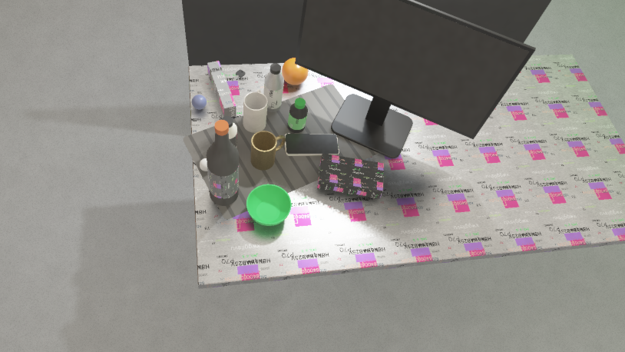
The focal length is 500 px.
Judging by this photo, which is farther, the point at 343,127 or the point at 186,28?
the point at 186,28

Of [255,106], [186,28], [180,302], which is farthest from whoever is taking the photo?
[180,302]

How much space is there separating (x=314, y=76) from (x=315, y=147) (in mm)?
282

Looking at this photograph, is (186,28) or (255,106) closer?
(255,106)

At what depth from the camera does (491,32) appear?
3.625 feet

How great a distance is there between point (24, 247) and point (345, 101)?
4.510 feet

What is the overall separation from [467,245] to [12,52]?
90.20 inches

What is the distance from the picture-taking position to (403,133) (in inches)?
59.14

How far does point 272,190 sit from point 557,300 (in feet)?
4.750

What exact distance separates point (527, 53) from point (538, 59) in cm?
74.6

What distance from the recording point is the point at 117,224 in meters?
2.016

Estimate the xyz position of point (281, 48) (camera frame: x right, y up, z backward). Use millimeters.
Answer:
(-119, 483, -1889)

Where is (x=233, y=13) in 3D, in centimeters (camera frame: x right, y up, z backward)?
(-27.4, 56.0, -170.8)

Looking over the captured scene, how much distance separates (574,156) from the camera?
5.106 feet

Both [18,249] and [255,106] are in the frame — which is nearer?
[255,106]

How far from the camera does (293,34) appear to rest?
183.6cm

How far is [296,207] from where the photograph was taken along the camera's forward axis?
133.5cm

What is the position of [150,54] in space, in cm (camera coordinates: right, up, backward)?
(-82.0, 61.7, -250.7)

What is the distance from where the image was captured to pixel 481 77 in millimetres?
1207

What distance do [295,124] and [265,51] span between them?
0.578m

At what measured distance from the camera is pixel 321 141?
1.450 meters

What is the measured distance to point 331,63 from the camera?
1.376m

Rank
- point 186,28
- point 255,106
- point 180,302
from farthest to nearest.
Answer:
point 180,302, point 186,28, point 255,106
